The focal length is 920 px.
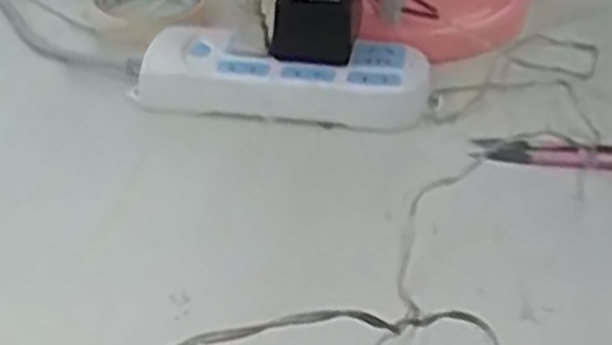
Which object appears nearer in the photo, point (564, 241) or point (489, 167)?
point (564, 241)

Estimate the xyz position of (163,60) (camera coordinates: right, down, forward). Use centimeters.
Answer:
(-9.2, -7.2, 59.4)

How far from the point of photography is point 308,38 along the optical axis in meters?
0.588

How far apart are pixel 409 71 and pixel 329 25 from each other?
0.192ft

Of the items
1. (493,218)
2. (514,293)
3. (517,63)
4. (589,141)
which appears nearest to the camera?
(514,293)

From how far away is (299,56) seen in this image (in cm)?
60.2

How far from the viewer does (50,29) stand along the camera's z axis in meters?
0.685

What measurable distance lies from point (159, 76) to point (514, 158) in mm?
227

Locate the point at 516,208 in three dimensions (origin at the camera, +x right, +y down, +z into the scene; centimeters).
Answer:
(11.6, 2.0, 51.4)

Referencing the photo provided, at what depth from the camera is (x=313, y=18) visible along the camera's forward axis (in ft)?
1.906

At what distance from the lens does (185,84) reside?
589mm

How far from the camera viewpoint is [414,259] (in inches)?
18.18

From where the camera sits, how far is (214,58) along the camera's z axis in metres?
0.604

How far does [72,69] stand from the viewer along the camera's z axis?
2.108 feet

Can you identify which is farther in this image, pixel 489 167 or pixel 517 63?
pixel 517 63

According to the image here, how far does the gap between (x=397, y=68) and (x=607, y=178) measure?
0.144m

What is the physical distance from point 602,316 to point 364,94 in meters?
0.198

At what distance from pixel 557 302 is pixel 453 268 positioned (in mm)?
52

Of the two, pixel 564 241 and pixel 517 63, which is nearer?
pixel 564 241

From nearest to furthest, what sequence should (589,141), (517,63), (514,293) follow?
(514,293) → (589,141) → (517,63)

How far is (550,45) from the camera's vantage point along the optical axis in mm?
668

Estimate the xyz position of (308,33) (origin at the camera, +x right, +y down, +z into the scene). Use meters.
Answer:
(0.002, -0.088, 0.587)

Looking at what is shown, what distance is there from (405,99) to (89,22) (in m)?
0.261
